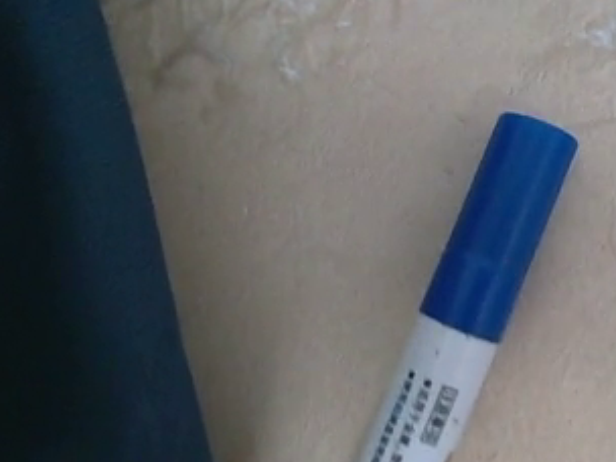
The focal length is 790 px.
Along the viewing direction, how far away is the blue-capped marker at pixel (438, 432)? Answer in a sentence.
The camera is 12 cm from the blue-capped marker at pixel (438, 432).
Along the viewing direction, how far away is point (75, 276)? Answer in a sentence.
The camera is 12 cm from point (75, 276).
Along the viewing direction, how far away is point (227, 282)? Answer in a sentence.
The camera is 14 cm from point (227, 282).
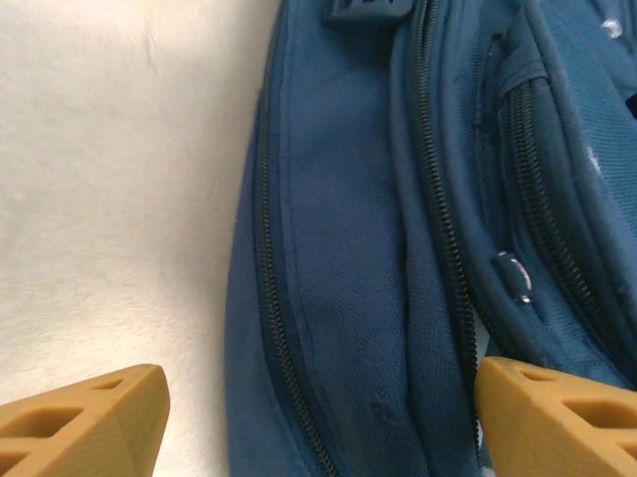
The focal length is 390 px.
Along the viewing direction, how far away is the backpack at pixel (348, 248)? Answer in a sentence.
The camera is 11 cm from the backpack at pixel (348, 248).
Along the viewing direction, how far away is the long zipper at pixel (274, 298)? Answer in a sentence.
The camera is 11 cm from the long zipper at pixel (274, 298).
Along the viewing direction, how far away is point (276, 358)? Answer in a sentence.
The camera is 11 cm from point (276, 358).
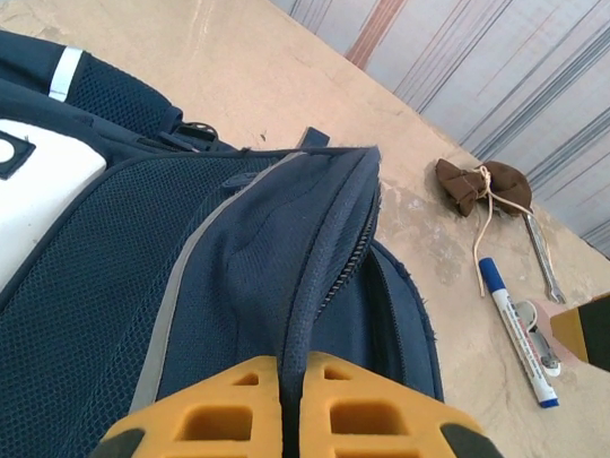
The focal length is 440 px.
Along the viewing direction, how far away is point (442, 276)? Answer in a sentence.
The camera is 41 cm from point (442, 276).
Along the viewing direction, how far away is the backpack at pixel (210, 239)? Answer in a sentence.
The camera is 16 cm from the backpack at pixel (210, 239).
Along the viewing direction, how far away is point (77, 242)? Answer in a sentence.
The camera is 19 cm from point (77, 242).
